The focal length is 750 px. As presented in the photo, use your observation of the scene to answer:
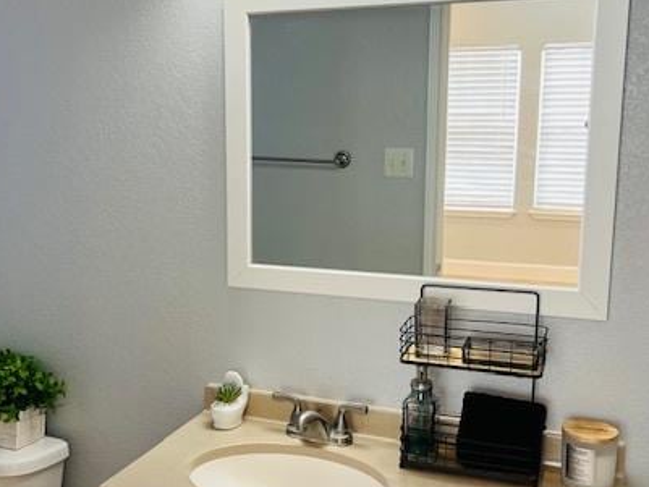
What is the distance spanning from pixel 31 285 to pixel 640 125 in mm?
1492

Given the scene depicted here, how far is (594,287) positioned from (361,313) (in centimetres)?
48

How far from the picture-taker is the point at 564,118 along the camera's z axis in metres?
1.51

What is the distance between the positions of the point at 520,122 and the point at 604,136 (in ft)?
0.54

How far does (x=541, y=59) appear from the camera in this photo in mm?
1513

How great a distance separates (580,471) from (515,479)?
0.12m

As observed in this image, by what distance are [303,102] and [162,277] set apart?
546 mm

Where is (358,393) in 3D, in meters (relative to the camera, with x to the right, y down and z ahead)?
(0.08, 0.34, 1.71)

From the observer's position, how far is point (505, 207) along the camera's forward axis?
62.3 inches

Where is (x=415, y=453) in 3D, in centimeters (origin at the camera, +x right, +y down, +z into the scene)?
(18, 43, 155)

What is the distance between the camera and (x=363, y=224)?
1.70 m

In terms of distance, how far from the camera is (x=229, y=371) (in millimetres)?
1799

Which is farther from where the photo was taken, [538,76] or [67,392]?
[67,392]

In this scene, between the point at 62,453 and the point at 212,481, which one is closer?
the point at 212,481

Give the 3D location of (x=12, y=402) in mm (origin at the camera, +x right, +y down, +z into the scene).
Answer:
(-781, 397, 1831)

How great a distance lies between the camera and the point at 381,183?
66.7 inches

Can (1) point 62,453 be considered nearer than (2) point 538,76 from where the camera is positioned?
No

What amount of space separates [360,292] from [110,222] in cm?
66

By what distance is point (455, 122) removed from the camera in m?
1.61

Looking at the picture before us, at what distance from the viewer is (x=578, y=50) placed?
1479 millimetres

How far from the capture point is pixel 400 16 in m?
1.60
